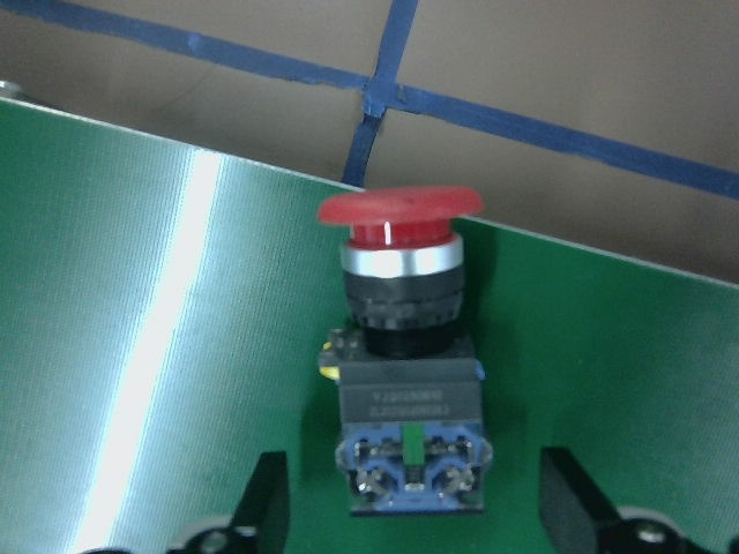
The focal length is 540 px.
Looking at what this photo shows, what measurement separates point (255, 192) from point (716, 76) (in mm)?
185

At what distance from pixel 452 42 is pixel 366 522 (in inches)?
7.01

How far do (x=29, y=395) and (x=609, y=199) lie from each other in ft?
0.711

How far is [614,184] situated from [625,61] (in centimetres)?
4.8

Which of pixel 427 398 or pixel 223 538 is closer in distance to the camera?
pixel 223 538

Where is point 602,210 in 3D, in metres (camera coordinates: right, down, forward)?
(0.092, -0.027, 0.216)

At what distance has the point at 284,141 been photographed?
0.723 ft

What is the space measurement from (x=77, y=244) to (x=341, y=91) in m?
0.116

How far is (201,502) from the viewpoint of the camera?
0.161 meters

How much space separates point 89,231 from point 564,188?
0.563 feet

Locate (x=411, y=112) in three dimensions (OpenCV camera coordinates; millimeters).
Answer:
(16, -67, 217)

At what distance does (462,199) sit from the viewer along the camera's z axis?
134mm

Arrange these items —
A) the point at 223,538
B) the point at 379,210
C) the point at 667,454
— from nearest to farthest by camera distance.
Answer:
the point at 223,538 < the point at 379,210 < the point at 667,454

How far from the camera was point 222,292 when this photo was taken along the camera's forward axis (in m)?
0.156

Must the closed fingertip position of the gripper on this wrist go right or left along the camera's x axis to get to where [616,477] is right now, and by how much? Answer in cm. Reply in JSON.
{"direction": "right", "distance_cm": 5.9}

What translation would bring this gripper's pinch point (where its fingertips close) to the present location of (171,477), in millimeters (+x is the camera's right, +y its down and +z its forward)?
(-72, 3, 1)

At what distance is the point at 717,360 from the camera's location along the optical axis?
14.9 centimetres

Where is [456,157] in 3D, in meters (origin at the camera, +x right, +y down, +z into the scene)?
(0.034, -0.048, 0.217)

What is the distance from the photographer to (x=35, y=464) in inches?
6.46

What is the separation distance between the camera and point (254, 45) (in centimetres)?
21.8

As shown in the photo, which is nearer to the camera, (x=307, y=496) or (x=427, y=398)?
(x=427, y=398)

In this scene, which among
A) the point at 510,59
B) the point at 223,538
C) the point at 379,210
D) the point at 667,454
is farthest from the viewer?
the point at 510,59

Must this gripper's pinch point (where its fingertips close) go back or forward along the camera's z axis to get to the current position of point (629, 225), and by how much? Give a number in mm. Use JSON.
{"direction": "forward", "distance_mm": 55}

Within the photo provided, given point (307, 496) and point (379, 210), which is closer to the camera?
point (379, 210)

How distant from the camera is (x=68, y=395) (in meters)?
0.162

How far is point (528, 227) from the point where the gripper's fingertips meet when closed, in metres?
0.110

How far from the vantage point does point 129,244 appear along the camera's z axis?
0.157m
